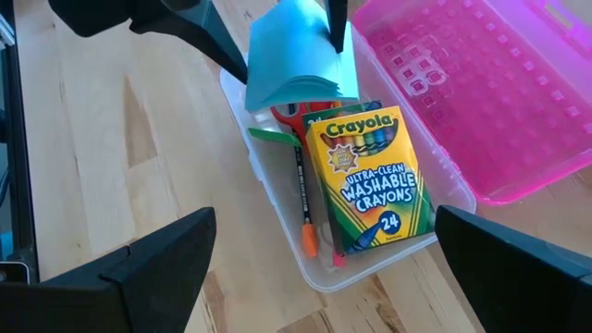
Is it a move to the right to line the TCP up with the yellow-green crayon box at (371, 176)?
Yep
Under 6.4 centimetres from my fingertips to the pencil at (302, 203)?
Nope
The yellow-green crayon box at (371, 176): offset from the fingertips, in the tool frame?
Right 4.0 centimetres, down 2.5 centimetres, forward 10.2 centimetres
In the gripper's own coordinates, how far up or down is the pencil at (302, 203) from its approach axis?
Down 6.3 centimetres
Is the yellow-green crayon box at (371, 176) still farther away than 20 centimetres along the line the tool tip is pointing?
Nope
